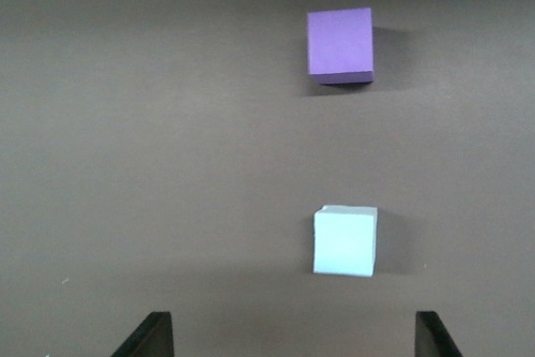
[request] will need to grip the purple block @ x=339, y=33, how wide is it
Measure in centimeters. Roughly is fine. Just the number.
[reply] 6
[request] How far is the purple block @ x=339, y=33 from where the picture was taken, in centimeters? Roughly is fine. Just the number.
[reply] 39
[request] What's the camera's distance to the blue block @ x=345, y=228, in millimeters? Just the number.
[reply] 405
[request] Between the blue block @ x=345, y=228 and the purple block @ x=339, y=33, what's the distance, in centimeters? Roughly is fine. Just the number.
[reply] 19
